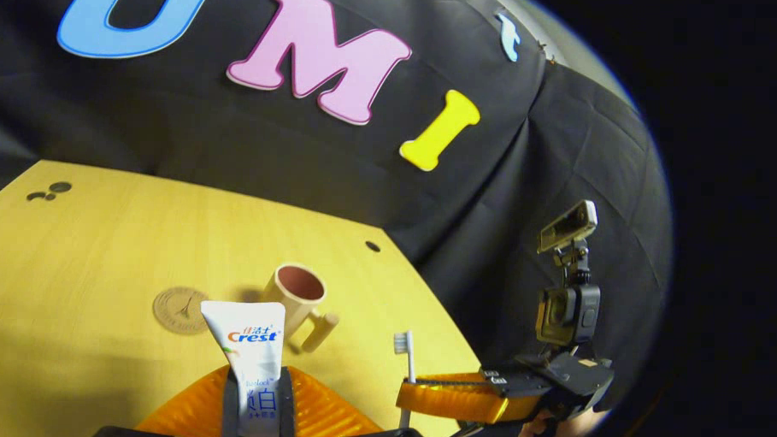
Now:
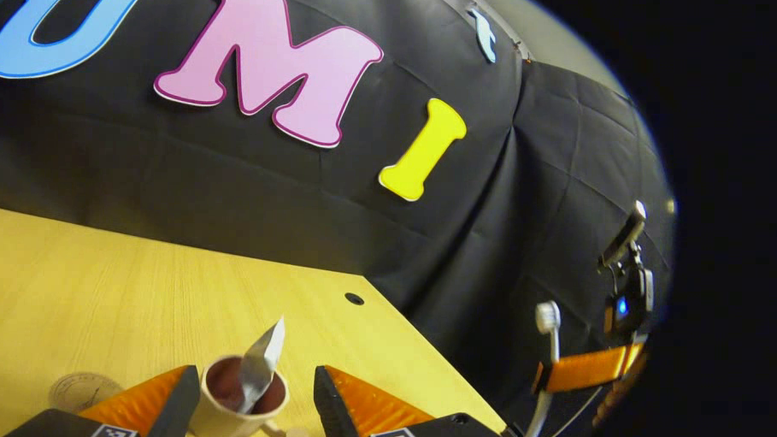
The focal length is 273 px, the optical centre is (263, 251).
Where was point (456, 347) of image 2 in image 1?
[457, 300]
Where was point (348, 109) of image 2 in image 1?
[378, 95]
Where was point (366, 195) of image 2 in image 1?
[388, 162]
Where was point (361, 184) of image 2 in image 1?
[385, 153]
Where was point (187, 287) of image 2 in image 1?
[245, 227]
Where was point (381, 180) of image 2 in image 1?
[401, 152]
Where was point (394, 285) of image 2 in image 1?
[407, 239]
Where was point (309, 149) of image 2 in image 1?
[346, 125]
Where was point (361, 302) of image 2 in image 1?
[378, 249]
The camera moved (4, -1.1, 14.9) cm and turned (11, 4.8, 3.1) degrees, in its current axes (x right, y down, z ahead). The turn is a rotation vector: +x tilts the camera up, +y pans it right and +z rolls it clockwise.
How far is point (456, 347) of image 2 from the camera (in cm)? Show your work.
Match in image 1: (457, 300)
Lens distortion: too large to triangulate
Depth ≈ 70.9 cm
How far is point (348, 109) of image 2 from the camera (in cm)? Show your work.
Match in image 1: (378, 95)
Lens distortion: too large to triangulate
Depth ≈ 45.0 cm
